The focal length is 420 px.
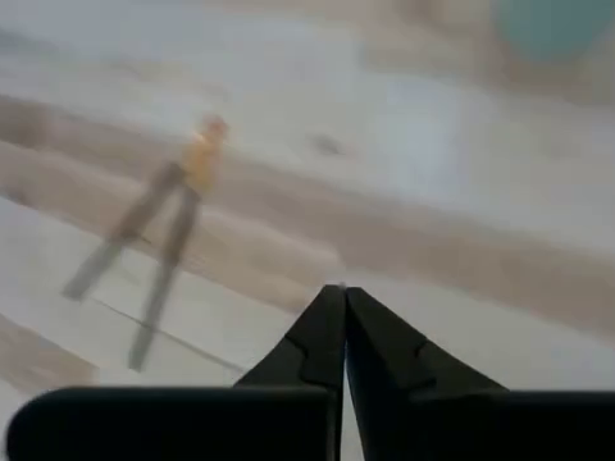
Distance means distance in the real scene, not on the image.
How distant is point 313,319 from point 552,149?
0.18m

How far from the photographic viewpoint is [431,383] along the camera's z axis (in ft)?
0.19

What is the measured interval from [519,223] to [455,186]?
0.04m

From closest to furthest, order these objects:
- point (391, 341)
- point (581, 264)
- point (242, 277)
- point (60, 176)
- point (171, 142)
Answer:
point (391, 341) → point (581, 264) → point (242, 277) → point (171, 142) → point (60, 176)

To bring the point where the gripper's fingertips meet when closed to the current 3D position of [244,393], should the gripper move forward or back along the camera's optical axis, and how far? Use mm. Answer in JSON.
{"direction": "back", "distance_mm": 73}

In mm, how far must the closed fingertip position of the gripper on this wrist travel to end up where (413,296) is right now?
128

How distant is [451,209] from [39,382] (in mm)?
316

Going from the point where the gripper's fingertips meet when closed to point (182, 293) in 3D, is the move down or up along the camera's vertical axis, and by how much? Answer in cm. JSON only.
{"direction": "down", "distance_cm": 2.2}

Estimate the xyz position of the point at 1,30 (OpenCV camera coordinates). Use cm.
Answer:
(-25.3, -16.6, 34.2)

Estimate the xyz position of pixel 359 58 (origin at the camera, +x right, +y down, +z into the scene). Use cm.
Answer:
(3.0, -10.1, 24.5)

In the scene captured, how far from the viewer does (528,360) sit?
207 millimetres

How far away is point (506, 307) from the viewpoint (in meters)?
0.21

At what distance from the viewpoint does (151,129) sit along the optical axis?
0.29 m

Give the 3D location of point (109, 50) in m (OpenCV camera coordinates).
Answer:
(-0.146, -0.132, 0.305)

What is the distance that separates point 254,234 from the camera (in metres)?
0.26

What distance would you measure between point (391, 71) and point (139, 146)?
17.7 cm

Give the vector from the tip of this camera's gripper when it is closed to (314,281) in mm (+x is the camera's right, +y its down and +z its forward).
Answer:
(-6, 10, 136)

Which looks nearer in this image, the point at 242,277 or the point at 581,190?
the point at 581,190

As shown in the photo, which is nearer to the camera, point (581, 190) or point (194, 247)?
point (581, 190)

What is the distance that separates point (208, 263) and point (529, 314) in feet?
0.61

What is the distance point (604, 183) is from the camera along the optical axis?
202mm

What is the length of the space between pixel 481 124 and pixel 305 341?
190 millimetres

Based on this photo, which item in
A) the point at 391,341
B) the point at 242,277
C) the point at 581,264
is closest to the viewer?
the point at 391,341

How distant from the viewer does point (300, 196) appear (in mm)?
251

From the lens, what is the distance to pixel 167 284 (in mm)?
277

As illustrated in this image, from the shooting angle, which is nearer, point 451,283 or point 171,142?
point 451,283

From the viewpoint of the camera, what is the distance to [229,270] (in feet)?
0.86
